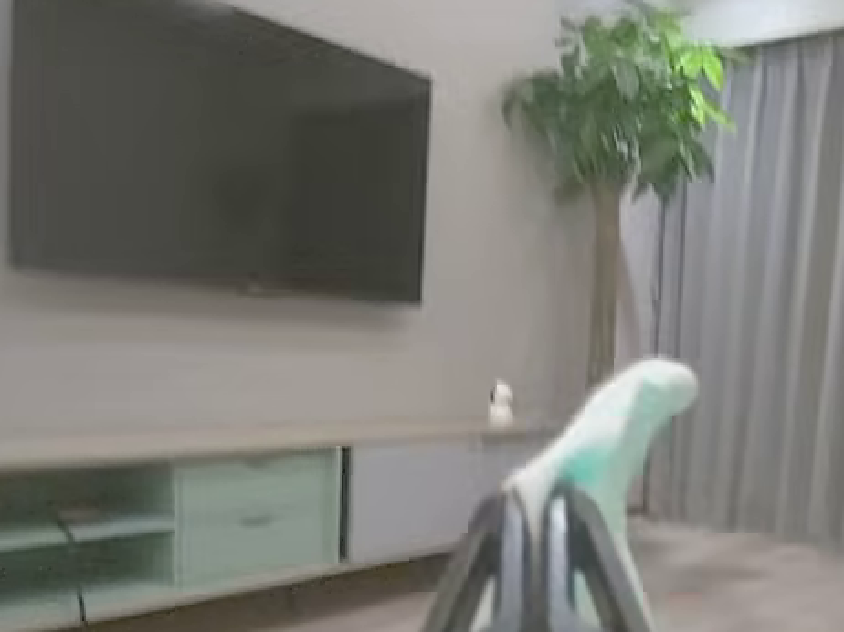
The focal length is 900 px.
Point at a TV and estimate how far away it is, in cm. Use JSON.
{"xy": [221, 141], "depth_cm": 226.1}
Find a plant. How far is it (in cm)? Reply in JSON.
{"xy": [620, 110], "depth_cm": 309.9}
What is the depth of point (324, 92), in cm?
247.7
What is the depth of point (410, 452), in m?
2.585
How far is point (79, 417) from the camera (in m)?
2.168
